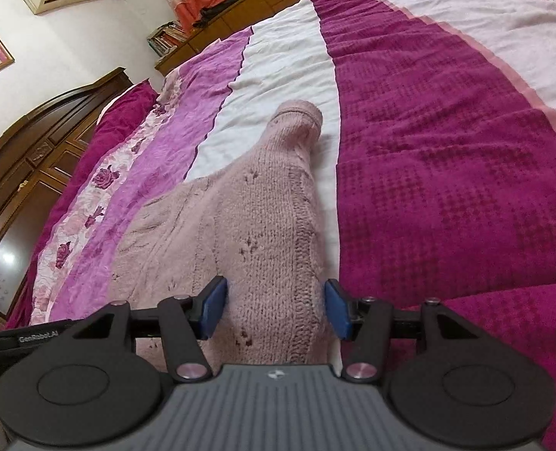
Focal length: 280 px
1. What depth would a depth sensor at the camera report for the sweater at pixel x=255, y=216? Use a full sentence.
Seen from the camera, the sweater at pixel x=255, y=216 lies at a depth of 0.163 m.
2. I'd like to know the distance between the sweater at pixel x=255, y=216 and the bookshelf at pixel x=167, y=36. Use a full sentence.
Taking depth into account, the sweater at pixel x=255, y=216 and the bookshelf at pixel x=167, y=36 are 2.945 m apart.
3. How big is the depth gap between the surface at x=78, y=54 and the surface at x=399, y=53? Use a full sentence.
The distance from the camera to the surface at x=78, y=54 exceeds that to the surface at x=399, y=53 by 1.172 m.
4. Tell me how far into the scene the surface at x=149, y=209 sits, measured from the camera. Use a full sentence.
In camera coordinates, the surface at x=149, y=209 has a depth of 0.320 m.
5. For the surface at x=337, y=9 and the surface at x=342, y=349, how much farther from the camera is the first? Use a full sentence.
Along the optical axis, the surface at x=337, y=9 is offset behind the surface at x=342, y=349 by 0.513 m.
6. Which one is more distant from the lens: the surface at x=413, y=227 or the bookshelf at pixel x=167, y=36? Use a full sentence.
Seen from the camera, of the surface at x=413, y=227 and the bookshelf at pixel x=167, y=36 the further one is the bookshelf at pixel x=167, y=36.
